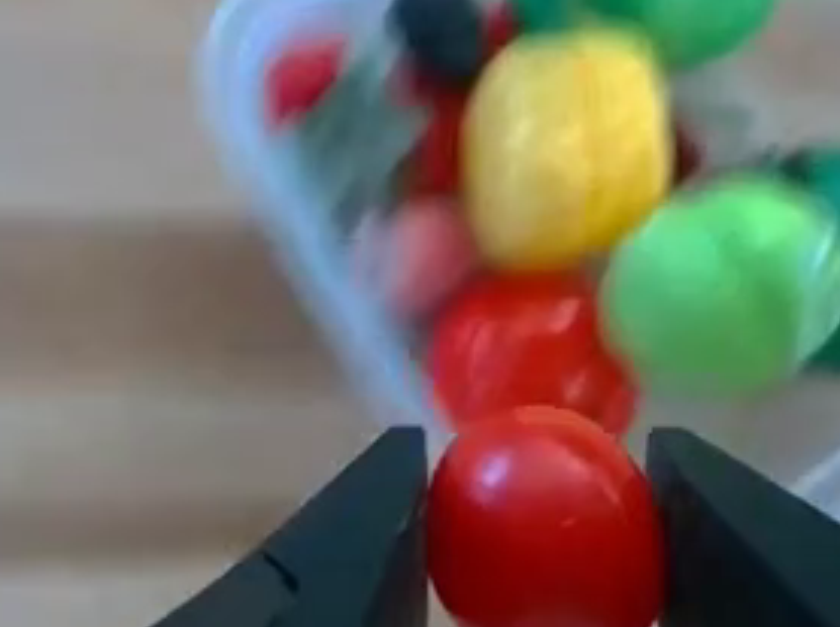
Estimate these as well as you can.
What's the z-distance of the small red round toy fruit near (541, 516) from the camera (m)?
About 0.093 m from the camera.

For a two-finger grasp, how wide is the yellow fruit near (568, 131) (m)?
0.048 m, roughly.

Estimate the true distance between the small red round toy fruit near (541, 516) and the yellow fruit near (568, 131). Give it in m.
Approximately 0.141 m.

